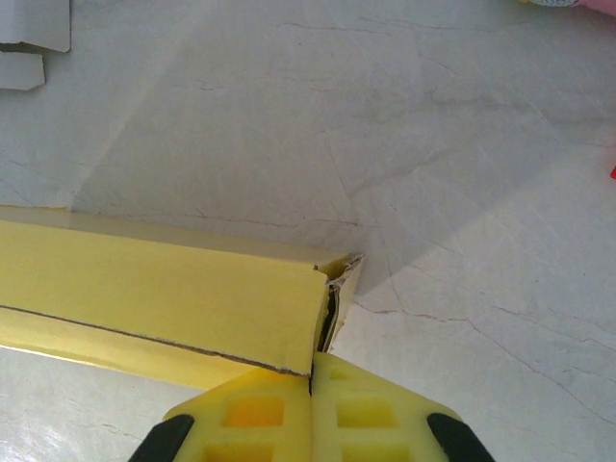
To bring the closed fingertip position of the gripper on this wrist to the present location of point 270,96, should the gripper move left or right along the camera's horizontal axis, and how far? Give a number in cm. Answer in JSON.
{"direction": "left", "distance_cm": 2.1}

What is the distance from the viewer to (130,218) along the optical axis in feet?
0.82

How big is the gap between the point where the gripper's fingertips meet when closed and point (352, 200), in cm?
14.2

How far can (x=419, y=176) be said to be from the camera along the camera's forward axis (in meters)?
0.21

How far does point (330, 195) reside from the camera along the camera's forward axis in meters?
0.22

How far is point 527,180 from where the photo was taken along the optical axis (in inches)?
7.99

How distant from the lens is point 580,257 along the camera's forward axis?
19.9 centimetres

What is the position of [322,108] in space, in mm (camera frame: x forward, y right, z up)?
(223, 11, 73)

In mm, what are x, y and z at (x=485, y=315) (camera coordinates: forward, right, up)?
(210, 102, -46)

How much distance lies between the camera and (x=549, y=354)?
0.20 m

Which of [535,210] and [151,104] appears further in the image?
[151,104]

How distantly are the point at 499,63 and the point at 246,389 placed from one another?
214mm

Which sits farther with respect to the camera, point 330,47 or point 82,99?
point 82,99

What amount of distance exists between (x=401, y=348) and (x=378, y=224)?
0.07 metres

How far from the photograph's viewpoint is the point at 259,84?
0.23 metres

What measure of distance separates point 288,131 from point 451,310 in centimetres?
14.1

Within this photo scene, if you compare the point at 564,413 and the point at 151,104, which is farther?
the point at 151,104

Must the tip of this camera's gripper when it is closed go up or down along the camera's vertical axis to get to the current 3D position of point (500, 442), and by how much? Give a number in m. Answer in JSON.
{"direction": "down", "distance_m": 0.083}

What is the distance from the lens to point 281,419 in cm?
7.0

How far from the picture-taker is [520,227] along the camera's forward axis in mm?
205

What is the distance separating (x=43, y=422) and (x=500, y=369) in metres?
0.31

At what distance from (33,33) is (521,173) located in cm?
30.8

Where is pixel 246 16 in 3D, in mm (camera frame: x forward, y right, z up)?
(230, -35, 132)

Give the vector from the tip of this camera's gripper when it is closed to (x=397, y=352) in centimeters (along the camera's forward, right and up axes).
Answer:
(12.7, 5.3, -3.5)

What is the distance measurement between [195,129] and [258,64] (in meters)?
0.06
